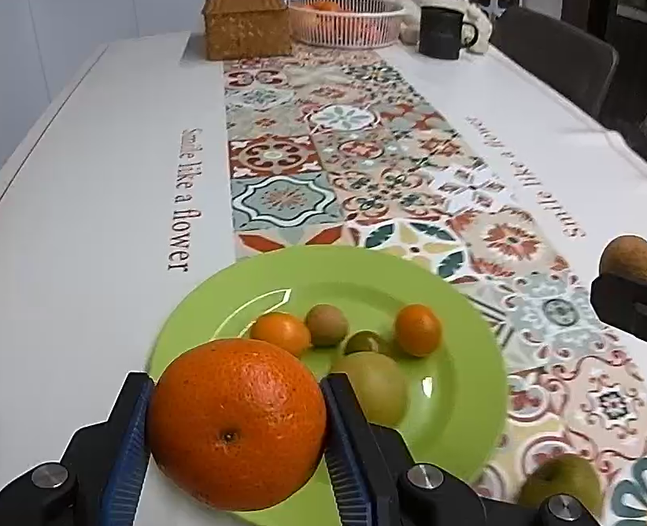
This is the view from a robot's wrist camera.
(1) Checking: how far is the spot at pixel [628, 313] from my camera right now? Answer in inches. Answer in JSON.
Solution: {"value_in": 5.5}
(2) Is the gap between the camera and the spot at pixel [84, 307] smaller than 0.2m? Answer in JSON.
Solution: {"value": false}
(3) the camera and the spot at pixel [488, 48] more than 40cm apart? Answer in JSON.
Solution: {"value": true}
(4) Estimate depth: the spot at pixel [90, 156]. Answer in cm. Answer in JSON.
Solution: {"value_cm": 53.1}
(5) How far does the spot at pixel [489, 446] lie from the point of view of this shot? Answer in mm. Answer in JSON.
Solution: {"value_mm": 245}
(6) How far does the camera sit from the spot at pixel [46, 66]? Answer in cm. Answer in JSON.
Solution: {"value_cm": 164.5}
